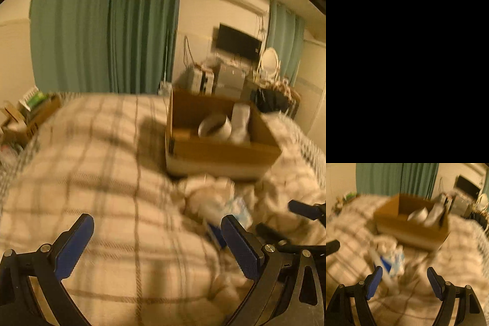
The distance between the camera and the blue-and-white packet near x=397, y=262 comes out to 18.0 cm.
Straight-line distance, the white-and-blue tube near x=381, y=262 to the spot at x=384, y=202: 32.9 cm.
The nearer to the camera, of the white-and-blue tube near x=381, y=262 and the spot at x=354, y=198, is the white-and-blue tube near x=381, y=262.
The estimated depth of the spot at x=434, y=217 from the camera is 26.8 cm.
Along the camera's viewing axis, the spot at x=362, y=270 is 15.9 cm out.
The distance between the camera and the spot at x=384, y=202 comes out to 35.8 cm.
